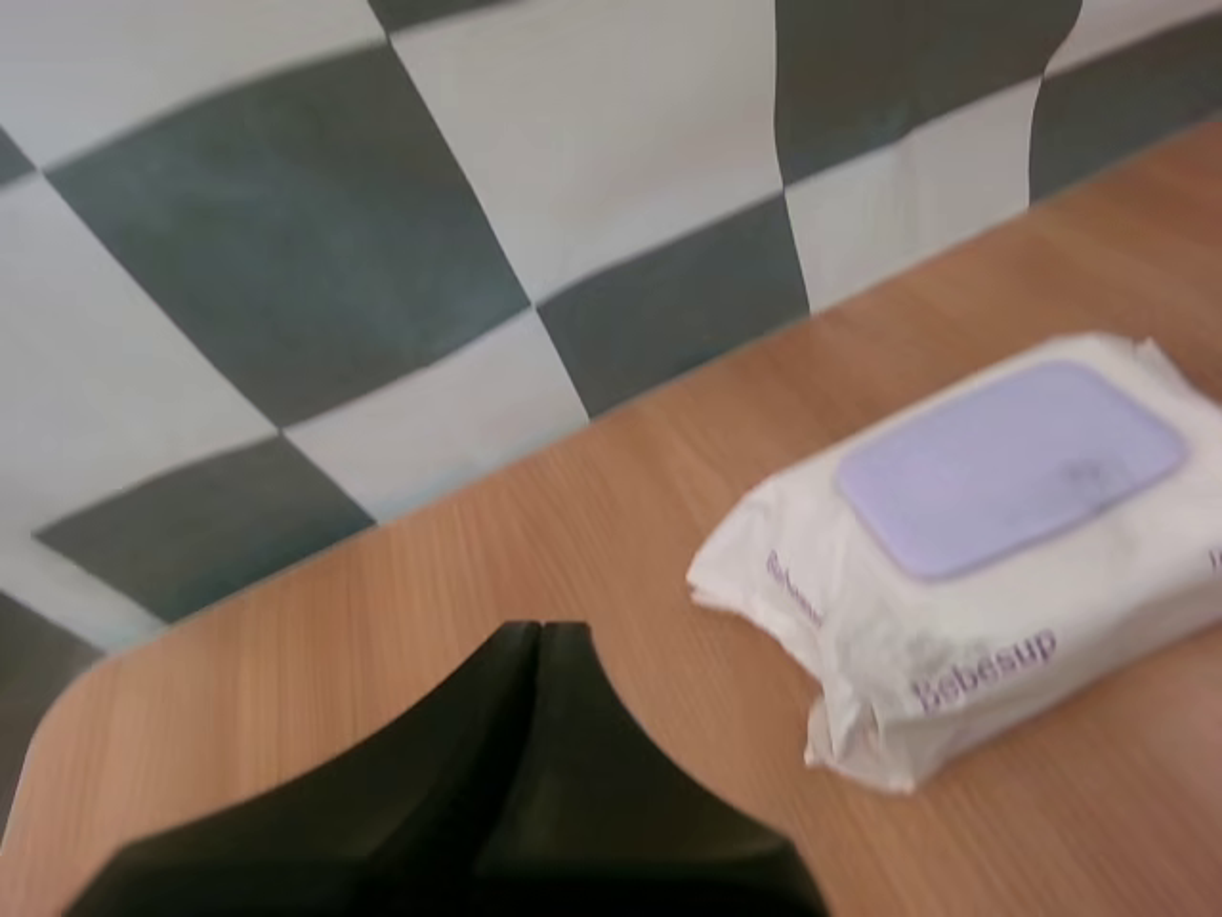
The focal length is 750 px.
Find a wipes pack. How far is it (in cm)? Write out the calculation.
Position in the image: (1012, 539)
Edge pixels: (905, 411), (1062, 696)
Apparent span = √((1062 − 905)² + (696 − 411)²) = 325 px
Actual span ≈ 11.9 cm
Depth = focal length × actual span ÷ apparent span = 750 × 11.9 ÷ 325 = 27.5 cm
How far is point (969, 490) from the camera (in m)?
0.266
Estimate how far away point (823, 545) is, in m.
0.284
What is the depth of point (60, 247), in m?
0.311
